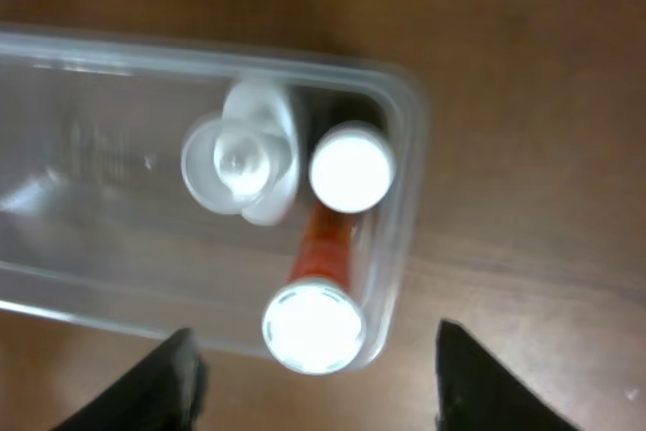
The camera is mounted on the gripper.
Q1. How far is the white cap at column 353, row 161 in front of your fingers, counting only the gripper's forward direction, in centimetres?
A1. 8.0cm.

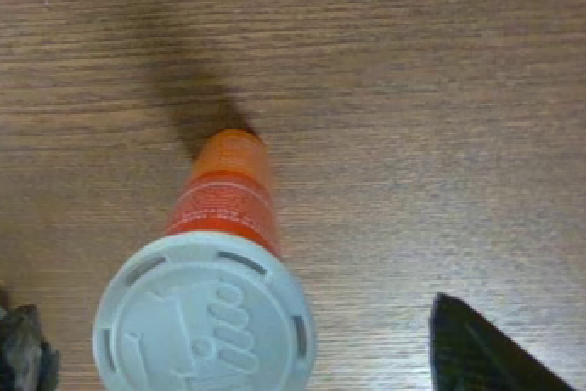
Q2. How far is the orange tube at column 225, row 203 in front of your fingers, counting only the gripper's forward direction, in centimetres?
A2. 2.4cm.

